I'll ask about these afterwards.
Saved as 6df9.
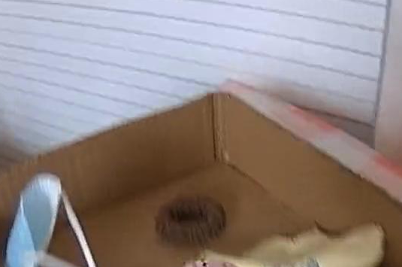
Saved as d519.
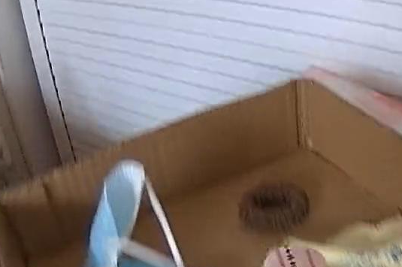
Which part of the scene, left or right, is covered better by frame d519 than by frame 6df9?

Left.

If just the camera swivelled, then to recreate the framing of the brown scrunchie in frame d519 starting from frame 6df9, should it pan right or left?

Left.

